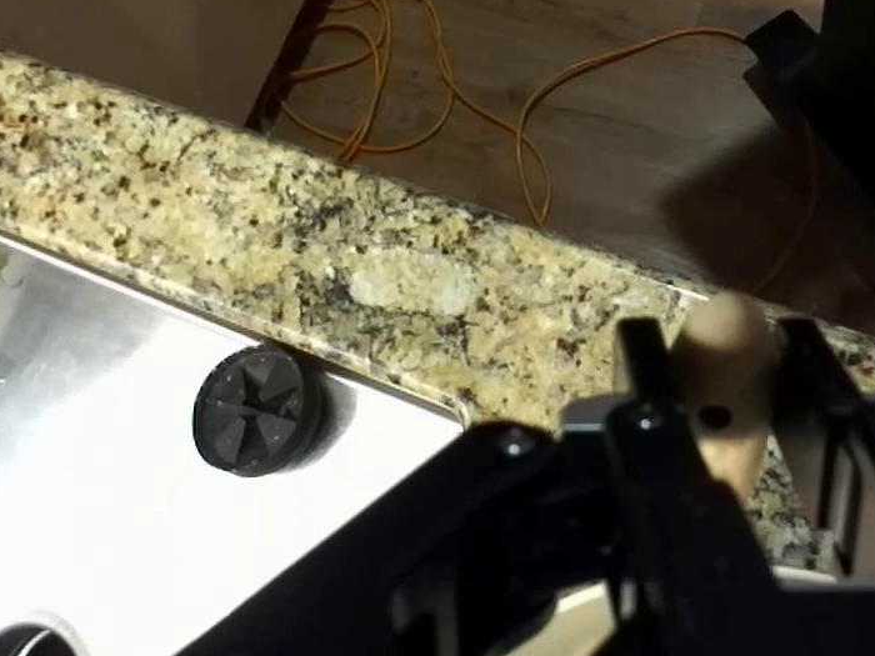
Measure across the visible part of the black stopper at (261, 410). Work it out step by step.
True span ≈ 8.4 cm
Endpoints: (194, 410), (323, 410)
Span in the image = 323 − 194 = 129 px
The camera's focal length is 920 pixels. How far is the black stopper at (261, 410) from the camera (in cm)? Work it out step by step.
Distance from the camera = focal length × true span ÷ span in the image = 920 × 8.4 ÷ 129 = 59.9 cm
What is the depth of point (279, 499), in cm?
59.2
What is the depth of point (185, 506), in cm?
60.5
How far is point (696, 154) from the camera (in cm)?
133.9
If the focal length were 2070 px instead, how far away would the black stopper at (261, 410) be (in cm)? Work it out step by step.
Distance from the camera = focal length × true span ÷ span in the image = 2070 × 8.4 ÷ 129 = 134.8 cm
